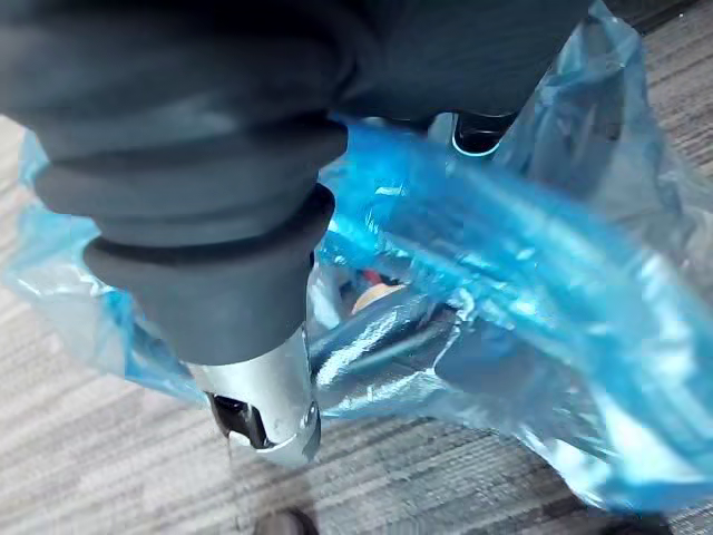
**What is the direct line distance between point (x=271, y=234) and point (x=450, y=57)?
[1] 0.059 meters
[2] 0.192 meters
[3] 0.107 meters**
1

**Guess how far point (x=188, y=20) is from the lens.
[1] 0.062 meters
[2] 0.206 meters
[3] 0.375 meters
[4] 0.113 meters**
1

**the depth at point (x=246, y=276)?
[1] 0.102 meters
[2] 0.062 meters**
2

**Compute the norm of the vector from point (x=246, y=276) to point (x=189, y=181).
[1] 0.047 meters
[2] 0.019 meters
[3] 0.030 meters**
2

